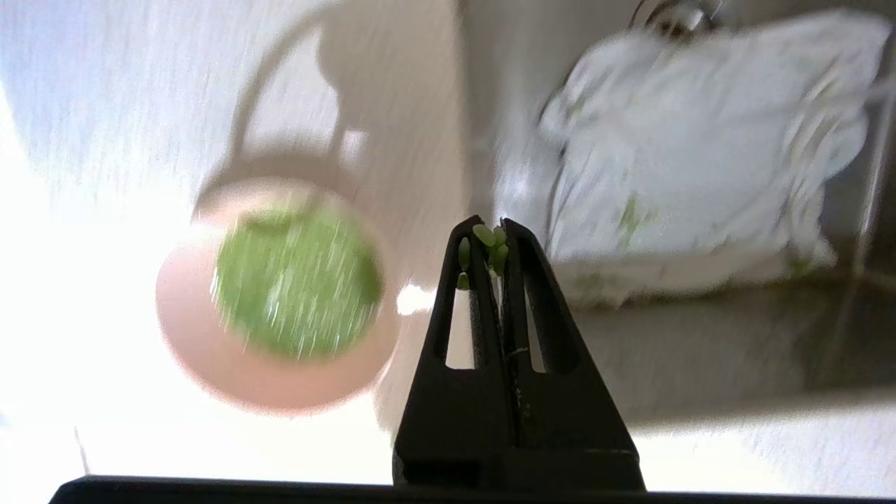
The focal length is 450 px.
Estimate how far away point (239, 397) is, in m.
0.248
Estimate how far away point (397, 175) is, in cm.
26.1
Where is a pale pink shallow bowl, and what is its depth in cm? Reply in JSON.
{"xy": [266, 382], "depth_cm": 26.3}
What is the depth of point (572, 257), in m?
0.513
